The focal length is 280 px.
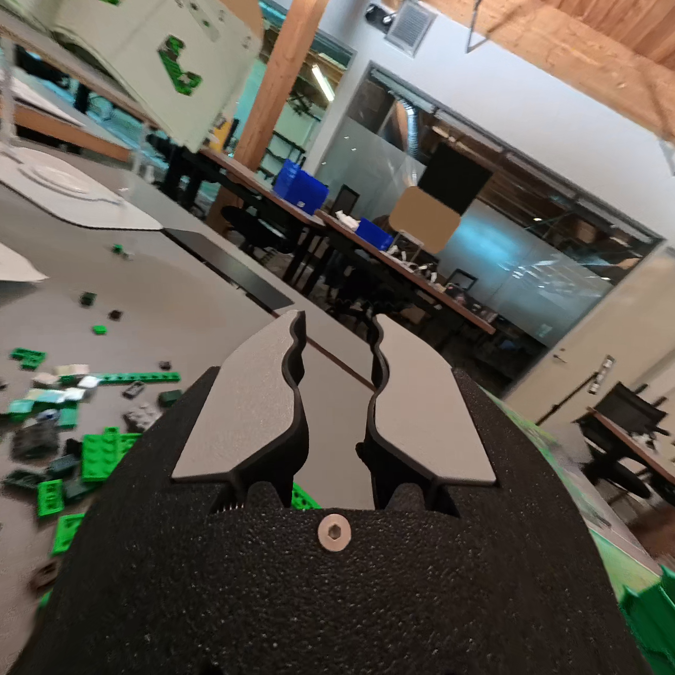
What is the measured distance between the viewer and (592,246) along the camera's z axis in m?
3.157

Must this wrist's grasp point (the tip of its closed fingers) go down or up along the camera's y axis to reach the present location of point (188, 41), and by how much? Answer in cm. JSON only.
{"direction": "up", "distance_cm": 38.6}

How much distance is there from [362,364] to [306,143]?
4508 mm

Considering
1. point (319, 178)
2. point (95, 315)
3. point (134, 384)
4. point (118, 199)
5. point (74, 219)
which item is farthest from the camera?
point (319, 178)

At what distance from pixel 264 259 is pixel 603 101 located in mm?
3600

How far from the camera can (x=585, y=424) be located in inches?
87.94

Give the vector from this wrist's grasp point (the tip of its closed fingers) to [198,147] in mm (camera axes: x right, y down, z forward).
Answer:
(-206, -270, 276)

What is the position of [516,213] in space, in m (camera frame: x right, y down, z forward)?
(2.102, -1.451, 3.317)

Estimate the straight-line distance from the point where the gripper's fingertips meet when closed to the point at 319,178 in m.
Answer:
4.361

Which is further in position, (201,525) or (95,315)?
(95,315)

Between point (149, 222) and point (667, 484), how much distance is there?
8.604 ft

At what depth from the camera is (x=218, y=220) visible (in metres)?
2.726

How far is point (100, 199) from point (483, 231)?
150.49 inches

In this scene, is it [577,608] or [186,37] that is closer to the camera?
[577,608]

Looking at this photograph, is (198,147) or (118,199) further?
(118,199)

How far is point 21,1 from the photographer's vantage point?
11.84 inches

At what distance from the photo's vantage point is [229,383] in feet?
0.281

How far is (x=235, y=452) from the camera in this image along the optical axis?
6.6cm

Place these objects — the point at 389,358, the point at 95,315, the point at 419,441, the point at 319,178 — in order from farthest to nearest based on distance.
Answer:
1. the point at 319,178
2. the point at 95,315
3. the point at 389,358
4. the point at 419,441

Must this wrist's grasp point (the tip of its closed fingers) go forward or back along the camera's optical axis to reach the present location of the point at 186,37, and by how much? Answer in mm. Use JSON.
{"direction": "forward", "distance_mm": 234}

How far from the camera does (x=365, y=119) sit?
363.4 centimetres

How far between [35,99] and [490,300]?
390.6 cm

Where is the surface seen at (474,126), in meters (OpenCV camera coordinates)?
(1.534, -2.355, 3.165)

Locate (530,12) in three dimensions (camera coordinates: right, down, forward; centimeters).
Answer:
(184.3, -310.9, 270.6)

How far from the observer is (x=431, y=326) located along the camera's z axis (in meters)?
3.665

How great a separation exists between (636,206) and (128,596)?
4.428m

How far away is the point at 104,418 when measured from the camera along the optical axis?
194mm
